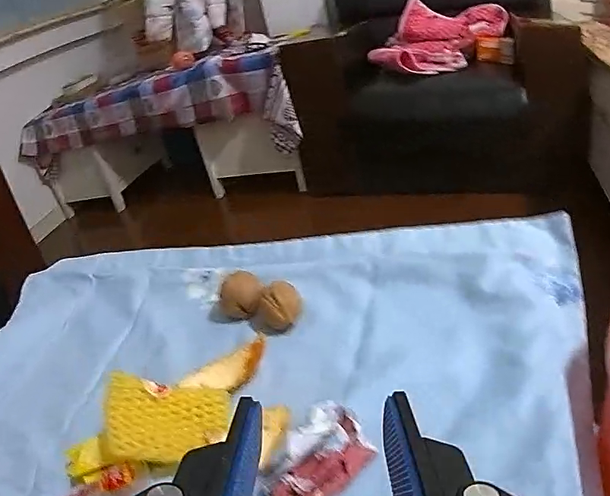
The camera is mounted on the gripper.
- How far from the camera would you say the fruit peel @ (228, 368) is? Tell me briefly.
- 0.311 m.
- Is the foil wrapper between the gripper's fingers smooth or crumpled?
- The wrapper is crumpled.
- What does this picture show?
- A gripper reaches over a light blue cloth holding two walnuts, a piece of yellow foam netting, some peel-like scraps and crumpled wrappers, with a checkered-cloth table and a dark armchair behind.
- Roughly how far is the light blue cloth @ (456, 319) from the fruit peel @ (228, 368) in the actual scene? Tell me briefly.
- About 0.163 m apart.
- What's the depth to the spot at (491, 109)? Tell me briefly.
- Depth: 1.241 m.
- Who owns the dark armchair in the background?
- The photo can't show who owns the armchair.
